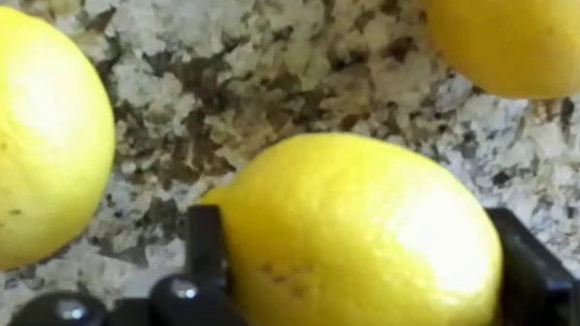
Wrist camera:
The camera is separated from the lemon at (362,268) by 138mm.
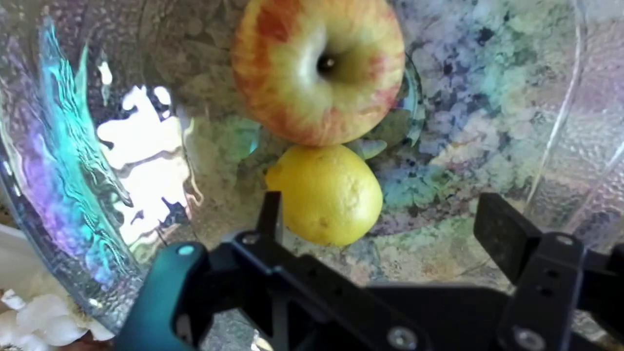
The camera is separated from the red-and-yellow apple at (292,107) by 154mm.
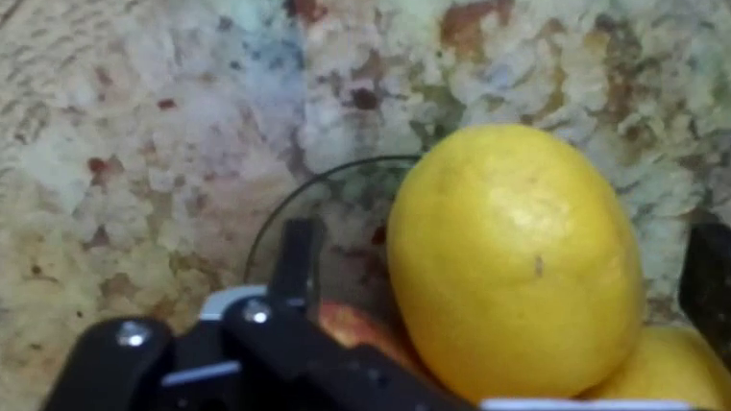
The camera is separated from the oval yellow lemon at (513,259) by 149mm.
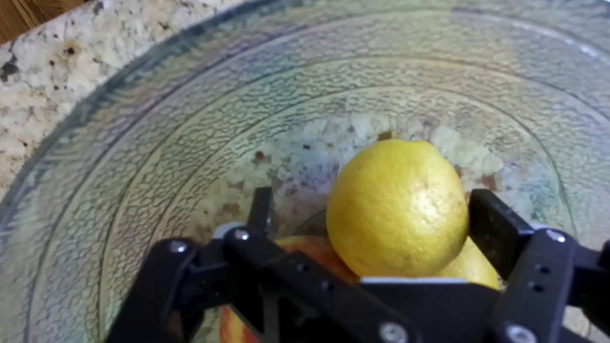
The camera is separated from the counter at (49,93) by 189mm.
